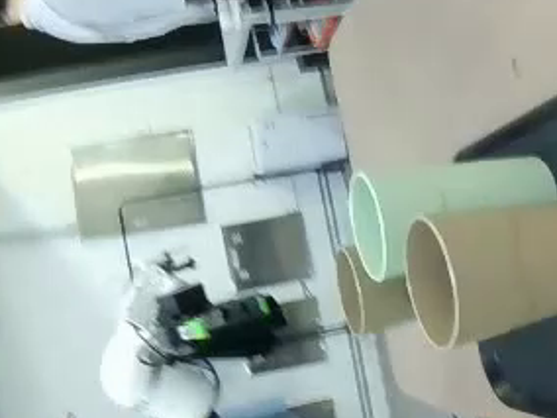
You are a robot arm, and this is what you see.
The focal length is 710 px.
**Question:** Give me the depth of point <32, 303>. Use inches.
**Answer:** 162.7

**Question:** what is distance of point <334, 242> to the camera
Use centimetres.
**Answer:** 441.9

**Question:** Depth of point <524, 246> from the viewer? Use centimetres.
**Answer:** 41.0

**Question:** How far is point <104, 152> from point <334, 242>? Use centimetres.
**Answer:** 154.8

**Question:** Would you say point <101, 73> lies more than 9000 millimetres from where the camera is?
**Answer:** No.

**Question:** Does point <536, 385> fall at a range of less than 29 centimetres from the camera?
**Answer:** No.

